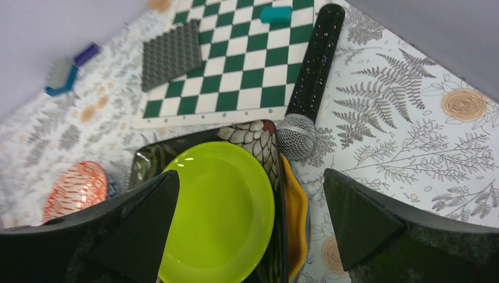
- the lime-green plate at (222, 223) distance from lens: 25 cm.
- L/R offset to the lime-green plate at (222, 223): Left: 3 cm.
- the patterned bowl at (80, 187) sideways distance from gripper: Left: 26 cm.
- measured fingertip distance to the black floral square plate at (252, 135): 13 cm.
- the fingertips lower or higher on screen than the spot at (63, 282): Higher.
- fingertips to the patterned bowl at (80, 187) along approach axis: 12 cm.
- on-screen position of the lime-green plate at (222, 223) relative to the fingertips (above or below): Below.
